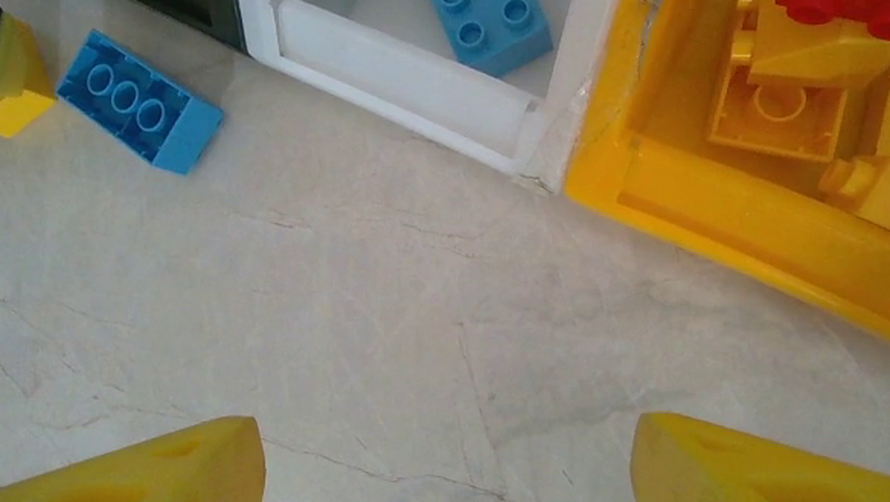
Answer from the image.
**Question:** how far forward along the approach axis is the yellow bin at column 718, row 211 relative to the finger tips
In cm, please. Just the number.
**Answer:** 7

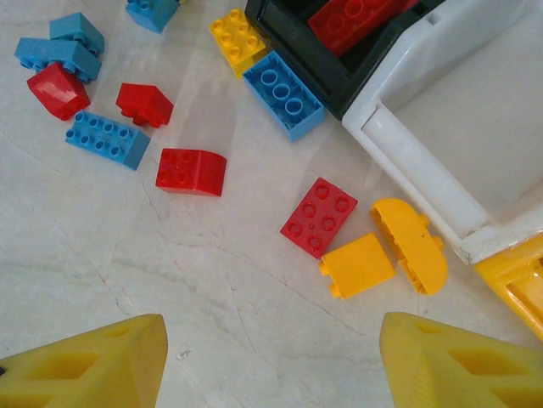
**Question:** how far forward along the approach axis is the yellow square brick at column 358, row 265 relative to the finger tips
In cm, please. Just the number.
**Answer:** 11

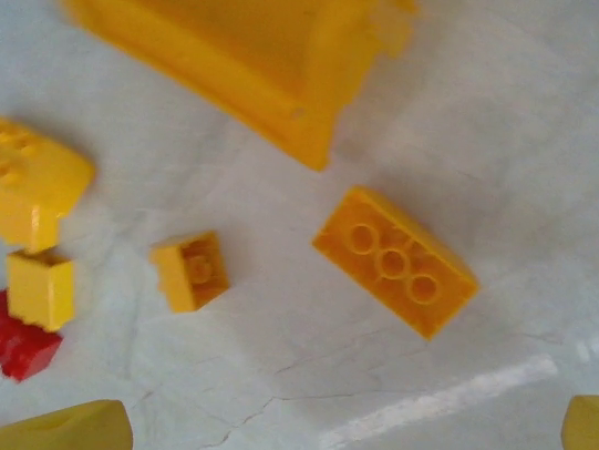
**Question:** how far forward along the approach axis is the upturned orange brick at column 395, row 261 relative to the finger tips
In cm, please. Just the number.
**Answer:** 9

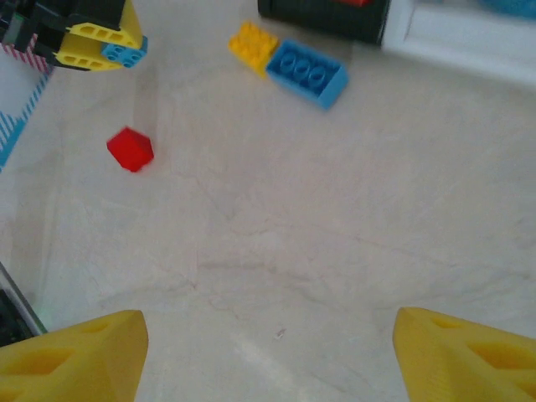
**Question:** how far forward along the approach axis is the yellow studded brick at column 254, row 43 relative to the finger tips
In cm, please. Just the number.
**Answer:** 26

